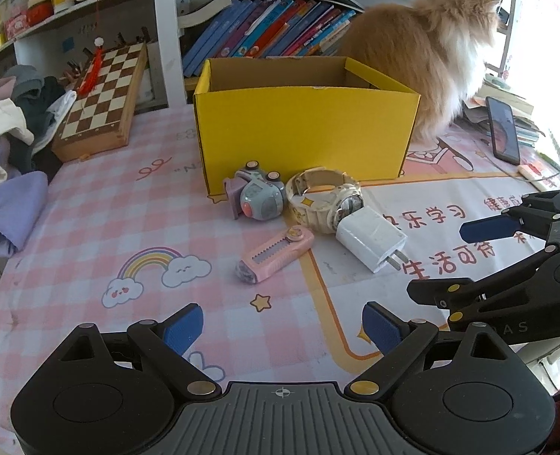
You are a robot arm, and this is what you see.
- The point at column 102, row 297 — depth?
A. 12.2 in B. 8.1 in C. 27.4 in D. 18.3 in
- B. 8.1 in
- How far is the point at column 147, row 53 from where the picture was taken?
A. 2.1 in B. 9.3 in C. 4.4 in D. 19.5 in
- D. 19.5 in
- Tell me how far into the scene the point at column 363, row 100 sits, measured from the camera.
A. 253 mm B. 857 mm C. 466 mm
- A. 253 mm
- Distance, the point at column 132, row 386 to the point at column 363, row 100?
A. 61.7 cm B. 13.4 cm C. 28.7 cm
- C. 28.7 cm
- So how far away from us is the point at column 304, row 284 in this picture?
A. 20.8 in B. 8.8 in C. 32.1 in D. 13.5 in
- B. 8.8 in
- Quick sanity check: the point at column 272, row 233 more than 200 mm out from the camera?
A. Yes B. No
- A. Yes
